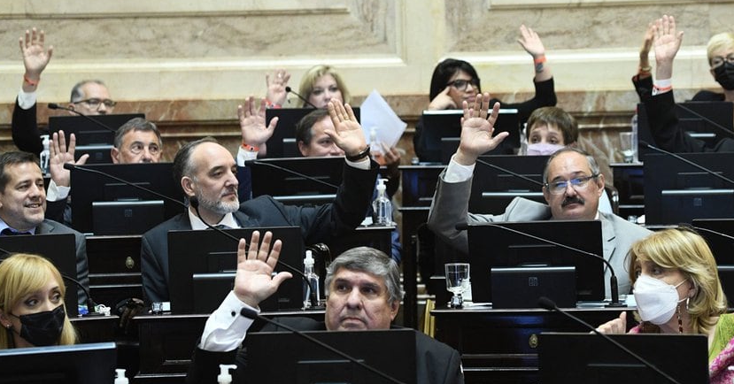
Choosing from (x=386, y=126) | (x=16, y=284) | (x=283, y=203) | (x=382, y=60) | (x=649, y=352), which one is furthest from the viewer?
(x=382, y=60)

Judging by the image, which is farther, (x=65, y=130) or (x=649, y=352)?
(x=65, y=130)

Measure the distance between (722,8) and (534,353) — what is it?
783 cm

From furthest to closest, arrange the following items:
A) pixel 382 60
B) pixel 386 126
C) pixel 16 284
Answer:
pixel 382 60 > pixel 386 126 > pixel 16 284

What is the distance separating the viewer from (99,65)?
17.8 m

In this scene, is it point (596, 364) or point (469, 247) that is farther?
point (469, 247)

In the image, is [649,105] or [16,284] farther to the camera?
[649,105]

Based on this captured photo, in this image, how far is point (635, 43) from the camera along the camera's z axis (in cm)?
1758

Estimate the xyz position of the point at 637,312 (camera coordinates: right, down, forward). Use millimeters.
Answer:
(809, 361, 8502)

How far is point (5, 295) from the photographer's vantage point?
347 inches

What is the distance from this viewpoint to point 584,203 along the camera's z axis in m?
11.1

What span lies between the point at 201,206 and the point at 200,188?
0.26 feet

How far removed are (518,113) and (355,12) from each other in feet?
11.3

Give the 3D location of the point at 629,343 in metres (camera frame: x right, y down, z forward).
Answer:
(0.67, 0.39, 7.26)

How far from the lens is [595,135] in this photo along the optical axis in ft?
57.1

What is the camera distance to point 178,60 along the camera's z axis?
17868mm

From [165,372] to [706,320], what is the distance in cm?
244

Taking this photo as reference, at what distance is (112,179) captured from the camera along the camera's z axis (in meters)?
12.5

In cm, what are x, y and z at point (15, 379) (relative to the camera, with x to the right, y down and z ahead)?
(-94, 50, 761)

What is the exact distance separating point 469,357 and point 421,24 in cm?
775

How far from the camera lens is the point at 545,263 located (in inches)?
391

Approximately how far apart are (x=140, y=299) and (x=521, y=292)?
245cm

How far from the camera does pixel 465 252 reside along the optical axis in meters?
11.7
